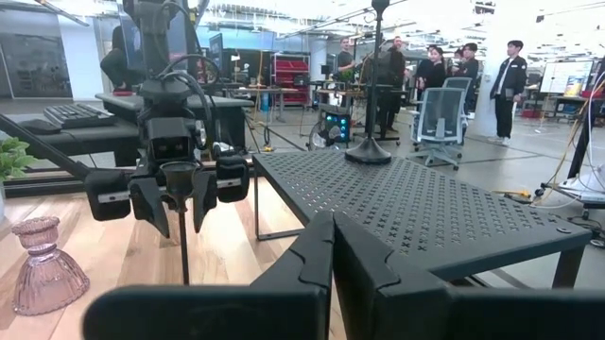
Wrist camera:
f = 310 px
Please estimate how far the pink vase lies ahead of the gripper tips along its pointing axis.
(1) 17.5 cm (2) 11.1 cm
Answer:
1
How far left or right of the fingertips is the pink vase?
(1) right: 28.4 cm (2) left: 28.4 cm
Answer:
2
